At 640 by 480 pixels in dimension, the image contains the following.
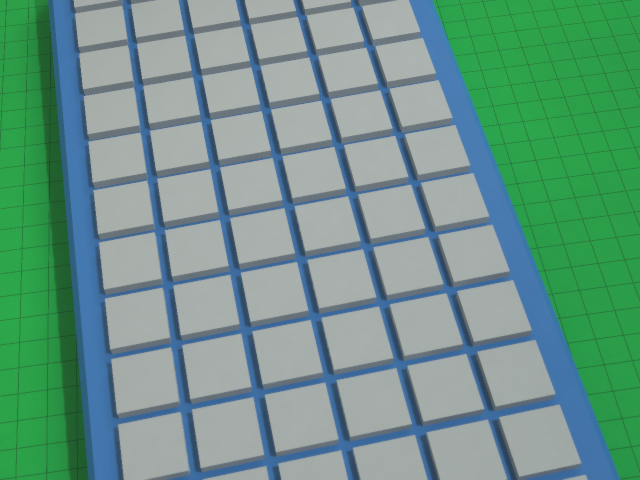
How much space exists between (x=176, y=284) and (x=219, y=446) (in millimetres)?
52

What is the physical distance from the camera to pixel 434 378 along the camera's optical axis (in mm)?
260

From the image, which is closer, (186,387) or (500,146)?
(186,387)

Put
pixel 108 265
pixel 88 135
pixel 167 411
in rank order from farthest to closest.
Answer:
pixel 88 135
pixel 108 265
pixel 167 411

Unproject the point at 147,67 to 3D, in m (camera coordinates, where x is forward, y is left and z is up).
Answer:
(0.323, 0.056, 0.056)

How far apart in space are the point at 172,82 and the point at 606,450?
17.2cm

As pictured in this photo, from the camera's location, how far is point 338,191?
295 mm

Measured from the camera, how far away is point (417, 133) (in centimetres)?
30.5

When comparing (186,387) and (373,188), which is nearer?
(186,387)

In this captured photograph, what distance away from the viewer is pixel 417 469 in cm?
24.6

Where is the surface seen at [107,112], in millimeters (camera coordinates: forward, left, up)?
(313, 67, 40)

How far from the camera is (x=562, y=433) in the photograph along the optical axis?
0.250 metres

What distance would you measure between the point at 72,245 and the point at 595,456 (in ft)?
0.510

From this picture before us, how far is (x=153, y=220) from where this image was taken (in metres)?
0.292

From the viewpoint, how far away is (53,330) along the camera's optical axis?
29.0 centimetres

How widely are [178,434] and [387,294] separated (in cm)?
6.8

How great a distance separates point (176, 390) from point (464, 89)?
13.5cm

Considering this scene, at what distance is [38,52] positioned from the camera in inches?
13.84

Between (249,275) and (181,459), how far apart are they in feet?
0.182

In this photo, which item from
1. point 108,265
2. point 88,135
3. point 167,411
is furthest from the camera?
point 88,135

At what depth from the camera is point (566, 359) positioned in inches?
10.44

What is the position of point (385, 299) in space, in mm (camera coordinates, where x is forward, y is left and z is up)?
(277, -18, -16)
